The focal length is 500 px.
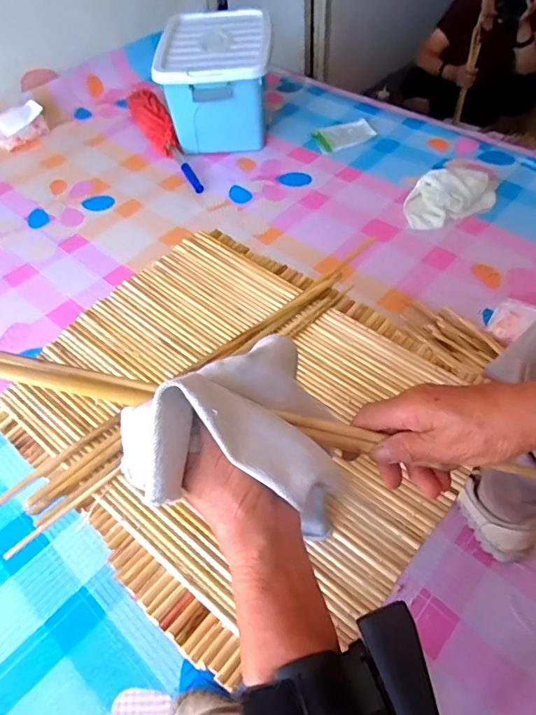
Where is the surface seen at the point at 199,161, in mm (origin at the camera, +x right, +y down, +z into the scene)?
(-185, -527, 1339)

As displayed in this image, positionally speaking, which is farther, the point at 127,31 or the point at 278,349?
the point at 127,31

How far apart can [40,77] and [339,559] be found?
5.149 feet

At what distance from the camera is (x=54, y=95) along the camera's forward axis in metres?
1.461

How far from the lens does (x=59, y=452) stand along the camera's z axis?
55.0cm

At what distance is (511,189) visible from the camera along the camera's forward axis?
1166 millimetres

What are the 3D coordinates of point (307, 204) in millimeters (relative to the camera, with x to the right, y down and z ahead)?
(97, -376, 1225)

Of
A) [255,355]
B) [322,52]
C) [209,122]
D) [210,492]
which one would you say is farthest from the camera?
[322,52]

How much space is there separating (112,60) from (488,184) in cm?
125.6

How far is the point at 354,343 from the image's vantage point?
63.4cm

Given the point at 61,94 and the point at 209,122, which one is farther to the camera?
the point at 61,94

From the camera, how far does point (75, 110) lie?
149.3 centimetres

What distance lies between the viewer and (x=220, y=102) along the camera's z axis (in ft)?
4.058

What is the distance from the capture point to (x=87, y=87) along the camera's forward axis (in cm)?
155.2

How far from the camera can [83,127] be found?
146.9 cm

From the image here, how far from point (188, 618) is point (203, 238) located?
0.508 meters

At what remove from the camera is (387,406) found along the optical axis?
1.119 feet

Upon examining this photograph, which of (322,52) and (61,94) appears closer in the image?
(61,94)

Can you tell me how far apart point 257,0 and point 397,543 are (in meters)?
2.485

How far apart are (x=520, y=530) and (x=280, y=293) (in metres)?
0.447

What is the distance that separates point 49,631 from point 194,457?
1.755ft

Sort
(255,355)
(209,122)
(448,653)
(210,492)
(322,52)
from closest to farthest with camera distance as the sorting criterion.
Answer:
(210,492) < (255,355) < (448,653) < (209,122) < (322,52)

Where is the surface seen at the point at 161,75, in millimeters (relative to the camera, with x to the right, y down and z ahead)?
(-253, -673, 1190)
